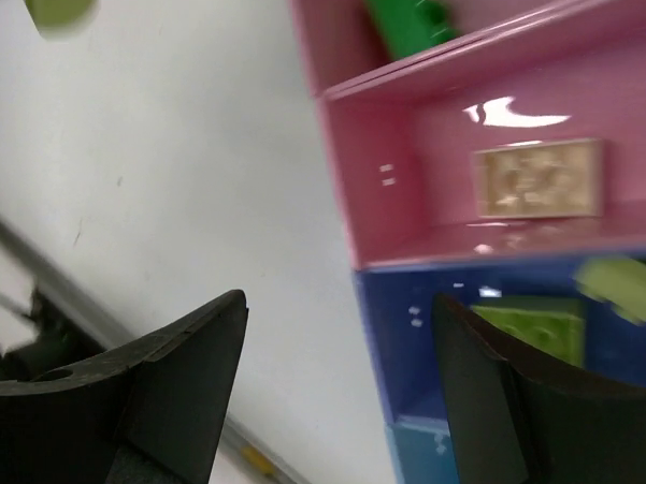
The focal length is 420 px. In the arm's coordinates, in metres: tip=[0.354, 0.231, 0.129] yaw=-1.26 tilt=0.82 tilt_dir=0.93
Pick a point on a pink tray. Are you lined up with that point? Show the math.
Pink tray: pixel (588, 64)
Spot straight below the gripper: (383, 276)
Error right in the image ≈ 0.063 m
Error up in the image ≈ 0.087 m
Image right, in the arm's axes = (cos(yaw), sin(yaw)) = (cos(-1.26), sin(-1.26)) = (0.306, -0.952)
Image up, in the arm's axes = (-sin(yaw), cos(yaw)) = (0.952, 0.306)
Move = error right · image right + error up · image up = 0.063 · (0.306, -0.952) + 0.087 · (0.952, 0.306) = (0.102, -0.033) m
Target = tip + move = (0.354, 0.231) + (0.102, -0.033) = (0.456, 0.198) m
Length of the move = √(0.102² + (-0.033)²) = 0.107 m
Lined up (within 0.02 m)? 0.107 ≥ 0.02, so no
